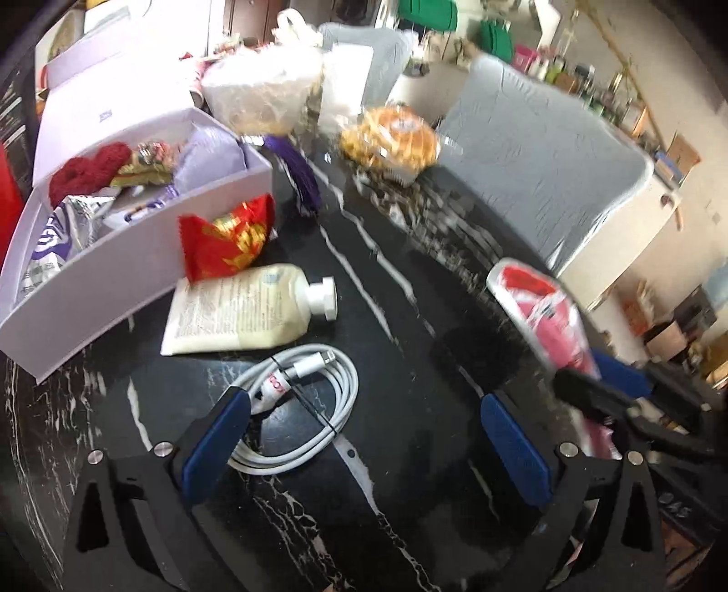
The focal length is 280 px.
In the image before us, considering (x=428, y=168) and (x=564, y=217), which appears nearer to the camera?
(x=428, y=168)

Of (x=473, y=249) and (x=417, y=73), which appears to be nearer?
(x=473, y=249)

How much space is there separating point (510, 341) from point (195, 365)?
0.20 meters

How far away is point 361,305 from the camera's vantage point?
17.2 cm

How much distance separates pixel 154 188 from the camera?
19.9 cm

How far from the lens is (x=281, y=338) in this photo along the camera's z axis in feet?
0.44

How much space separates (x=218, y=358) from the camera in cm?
13.5

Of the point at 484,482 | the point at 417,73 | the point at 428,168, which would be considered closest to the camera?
the point at 484,482

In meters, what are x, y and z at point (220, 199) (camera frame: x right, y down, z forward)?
(-0.081, -0.062, 0.137)

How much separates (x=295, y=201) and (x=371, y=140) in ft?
0.33

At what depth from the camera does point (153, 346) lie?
12.8cm

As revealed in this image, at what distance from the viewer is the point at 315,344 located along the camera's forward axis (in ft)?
0.48

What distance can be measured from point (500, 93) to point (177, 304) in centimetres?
65.5

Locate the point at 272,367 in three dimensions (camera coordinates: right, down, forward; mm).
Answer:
(-44, 29, 129)

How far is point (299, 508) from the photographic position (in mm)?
102

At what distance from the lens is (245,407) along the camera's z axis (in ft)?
0.33

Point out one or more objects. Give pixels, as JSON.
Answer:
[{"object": "cable", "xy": [296, 410]}]

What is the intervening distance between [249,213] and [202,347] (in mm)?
77
